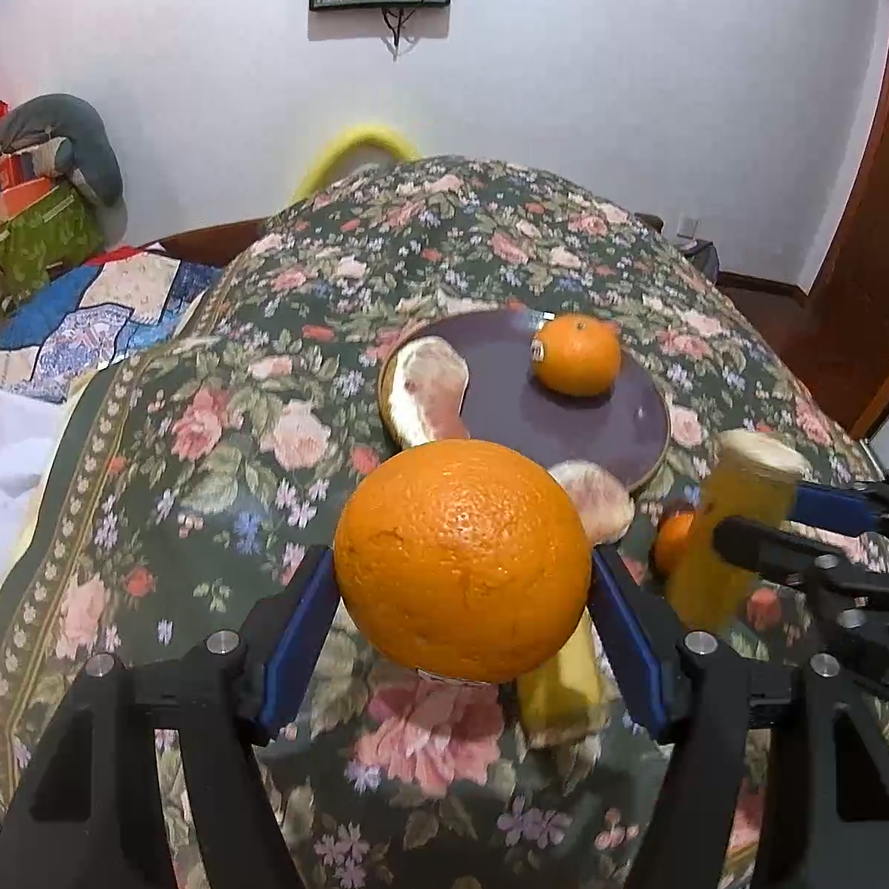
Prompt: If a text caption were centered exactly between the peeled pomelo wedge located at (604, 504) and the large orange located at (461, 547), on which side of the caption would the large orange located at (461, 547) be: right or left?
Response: Left

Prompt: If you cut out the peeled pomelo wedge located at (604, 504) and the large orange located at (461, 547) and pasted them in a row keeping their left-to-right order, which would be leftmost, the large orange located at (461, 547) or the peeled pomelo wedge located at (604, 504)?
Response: The large orange

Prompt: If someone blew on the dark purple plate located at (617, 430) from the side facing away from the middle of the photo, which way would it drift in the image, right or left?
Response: Left

